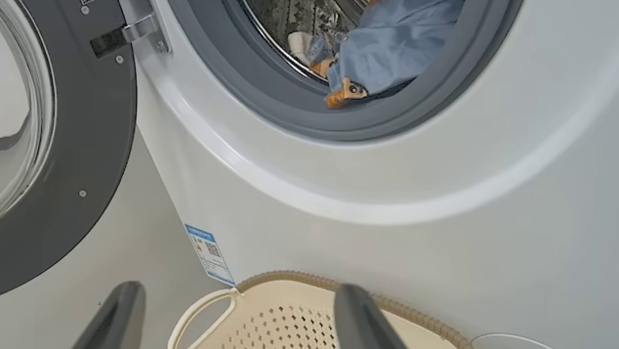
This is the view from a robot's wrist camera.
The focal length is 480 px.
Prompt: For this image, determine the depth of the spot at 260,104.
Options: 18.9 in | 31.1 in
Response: 18.9 in

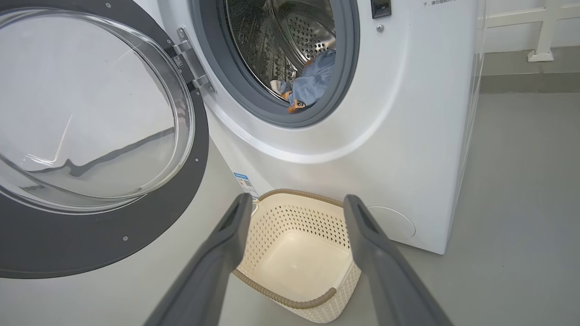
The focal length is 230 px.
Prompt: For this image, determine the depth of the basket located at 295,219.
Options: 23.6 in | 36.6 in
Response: 23.6 in

